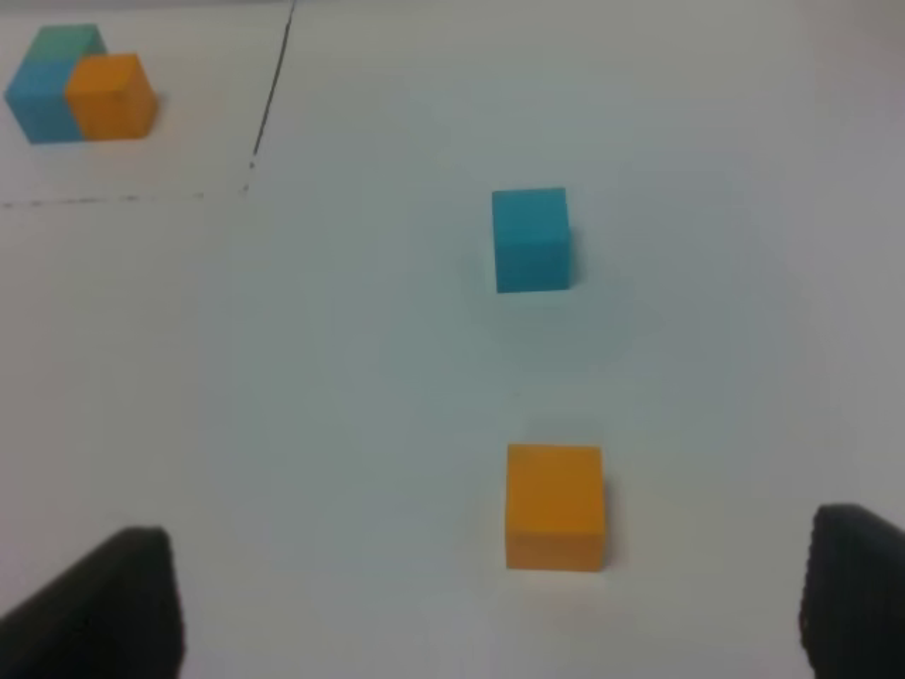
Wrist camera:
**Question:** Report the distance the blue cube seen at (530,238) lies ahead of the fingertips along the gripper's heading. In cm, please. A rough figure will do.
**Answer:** 33 cm

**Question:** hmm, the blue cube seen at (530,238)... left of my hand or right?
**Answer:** Right

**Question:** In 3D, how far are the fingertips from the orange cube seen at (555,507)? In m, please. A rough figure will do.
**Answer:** 0.23 m

